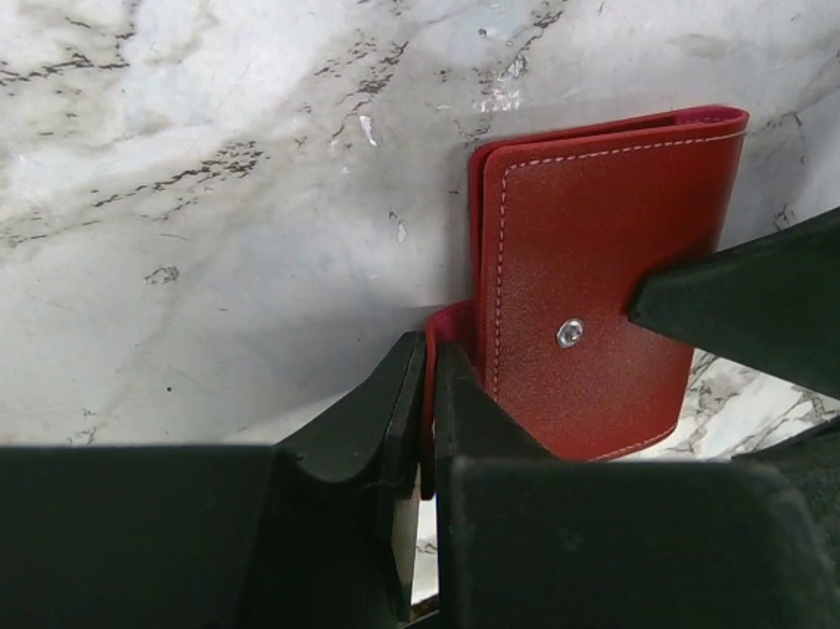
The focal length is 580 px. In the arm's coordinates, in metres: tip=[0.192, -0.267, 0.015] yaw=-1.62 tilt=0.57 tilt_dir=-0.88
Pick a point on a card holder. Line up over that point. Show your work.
Card holder: pixel (581, 209)
Where the gripper would land: (420, 346)
Offset right in the image ≈ 0.036 m
Offset up in the image ≈ 0.037 m
Image right, in the arm's axes = (cos(yaw), sin(yaw)) = (cos(-1.62), sin(-1.62)) = (-0.049, -0.999)
Image up, in the arm's axes = (-sin(yaw), cos(yaw)) = (0.999, -0.049)
Move = offset right * image right + offset up * image up = 0.036 * (-0.049, -0.999) + 0.037 * (0.999, -0.049) = (0.035, -0.038) m
New position = tip + move = (0.192, -0.267) + (0.035, -0.038) = (0.227, -0.305) m
Length of the move = sqrt(0.035^2 + (-0.038)^2) = 0.052 m
Lined up to begin with (within 0.02 m)? 0.052 >= 0.02, so no
